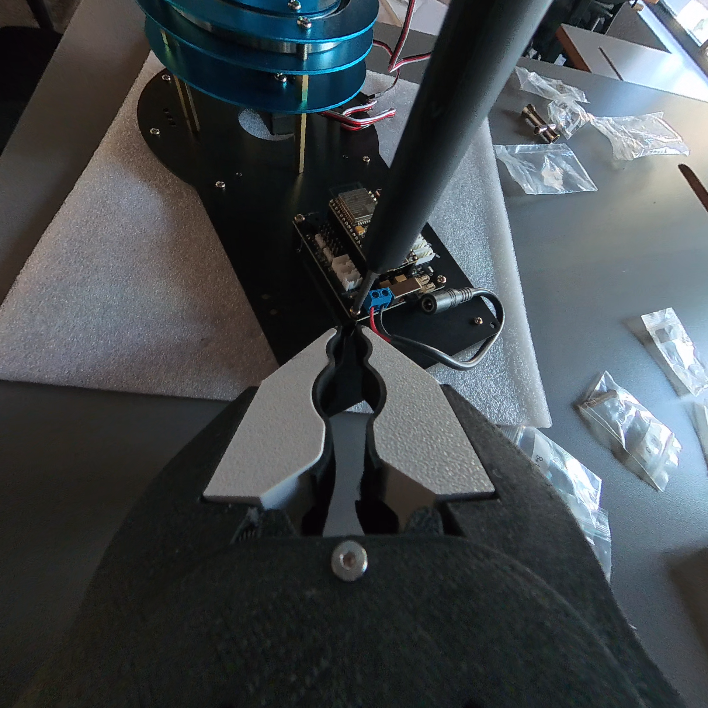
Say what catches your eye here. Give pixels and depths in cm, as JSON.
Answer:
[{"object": "blue terminal block", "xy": [381, 298], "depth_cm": 14.0}, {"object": "dark table", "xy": [593, 268], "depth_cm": 23.6}, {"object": "circuit board", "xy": [344, 245], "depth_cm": 15.0}, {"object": "small brass screw", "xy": [355, 311], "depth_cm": 14.0}, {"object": "black base plate", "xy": [237, 214], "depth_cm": 17.4}, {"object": "white foam sheet", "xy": [115, 268], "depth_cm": 15.5}]

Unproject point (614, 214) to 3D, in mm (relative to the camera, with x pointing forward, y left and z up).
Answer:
(269, -236, 126)

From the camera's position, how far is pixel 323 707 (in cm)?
3.7

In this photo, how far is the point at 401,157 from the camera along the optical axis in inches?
2.99

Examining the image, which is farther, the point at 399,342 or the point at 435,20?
the point at 435,20

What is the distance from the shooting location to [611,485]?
16.9 cm

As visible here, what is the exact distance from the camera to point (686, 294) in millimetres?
246

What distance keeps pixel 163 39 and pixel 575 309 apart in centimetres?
29.3

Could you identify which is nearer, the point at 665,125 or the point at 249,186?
the point at 249,186

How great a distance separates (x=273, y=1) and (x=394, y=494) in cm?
20.8

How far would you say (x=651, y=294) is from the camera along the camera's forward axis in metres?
0.24

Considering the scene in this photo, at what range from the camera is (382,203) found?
0.290 feet

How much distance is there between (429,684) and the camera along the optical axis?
0.126ft

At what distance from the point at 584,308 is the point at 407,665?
0.25 meters

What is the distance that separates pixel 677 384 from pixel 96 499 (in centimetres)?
34.4

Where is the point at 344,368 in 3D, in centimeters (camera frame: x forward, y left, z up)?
(15.3, 0.5, -0.7)

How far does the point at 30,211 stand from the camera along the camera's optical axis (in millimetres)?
162

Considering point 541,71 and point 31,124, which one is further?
point 541,71
